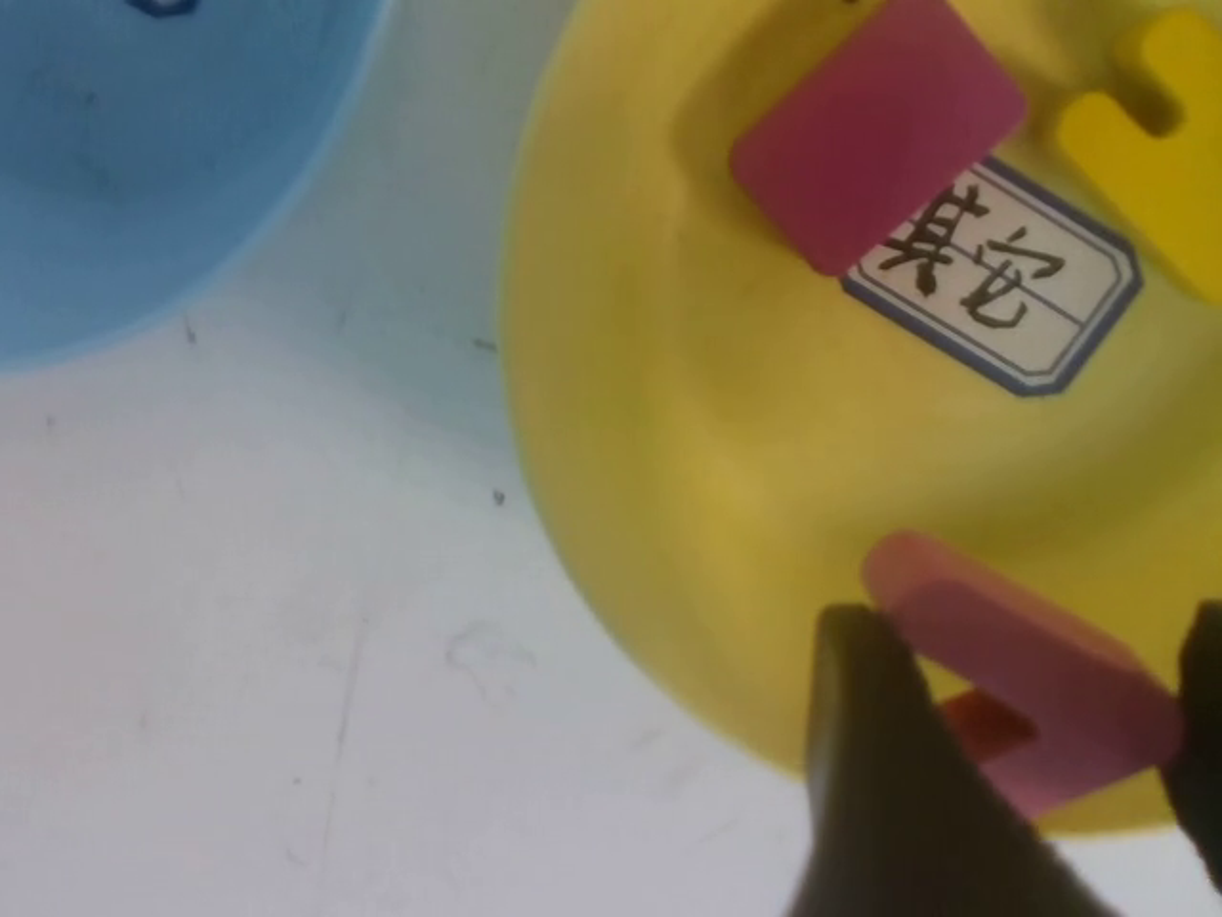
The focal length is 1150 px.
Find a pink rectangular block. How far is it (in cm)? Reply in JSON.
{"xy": [879, 132], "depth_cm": 14.5}
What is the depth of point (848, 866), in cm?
7.0
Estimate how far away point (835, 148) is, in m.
0.147
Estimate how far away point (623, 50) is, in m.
0.126
